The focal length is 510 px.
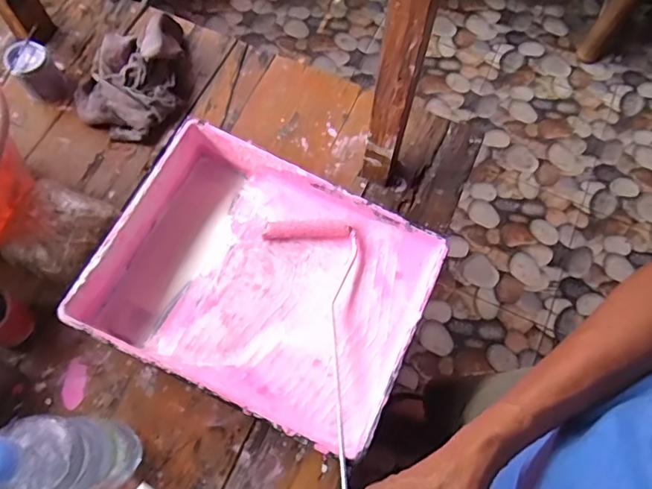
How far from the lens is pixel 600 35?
1.686m

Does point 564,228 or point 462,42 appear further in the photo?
point 462,42

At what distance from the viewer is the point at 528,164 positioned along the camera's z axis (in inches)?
63.64

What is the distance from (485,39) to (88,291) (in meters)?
1.711

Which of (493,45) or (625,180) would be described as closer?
(625,180)

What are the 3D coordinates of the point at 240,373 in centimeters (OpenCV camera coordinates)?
(-9.8, 14.6, 58.4)

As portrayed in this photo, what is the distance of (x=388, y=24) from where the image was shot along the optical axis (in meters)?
0.463

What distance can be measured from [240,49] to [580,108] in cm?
134.6

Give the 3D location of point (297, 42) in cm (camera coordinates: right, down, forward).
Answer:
(-9.9, -69.6, 177.7)

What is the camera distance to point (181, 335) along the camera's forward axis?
23.58 inches

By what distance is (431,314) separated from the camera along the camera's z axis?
4.668 ft

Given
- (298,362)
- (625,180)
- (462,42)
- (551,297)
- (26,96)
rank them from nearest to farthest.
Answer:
1. (298,362)
2. (26,96)
3. (551,297)
4. (625,180)
5. (462,42)

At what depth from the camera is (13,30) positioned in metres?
0.755

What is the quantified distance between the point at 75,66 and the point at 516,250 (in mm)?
1217

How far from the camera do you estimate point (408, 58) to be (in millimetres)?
485

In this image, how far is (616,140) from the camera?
166.9 centimetres

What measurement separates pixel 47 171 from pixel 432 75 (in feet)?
4.427

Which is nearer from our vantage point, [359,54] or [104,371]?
[104,371]

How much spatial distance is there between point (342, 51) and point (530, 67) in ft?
2.150

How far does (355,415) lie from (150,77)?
532mm

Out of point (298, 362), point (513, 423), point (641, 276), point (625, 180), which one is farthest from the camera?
point (625, 180)

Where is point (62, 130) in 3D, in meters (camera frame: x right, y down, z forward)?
(-0.376, -0.162, 0.734)

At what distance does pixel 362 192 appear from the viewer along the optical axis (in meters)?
0.708
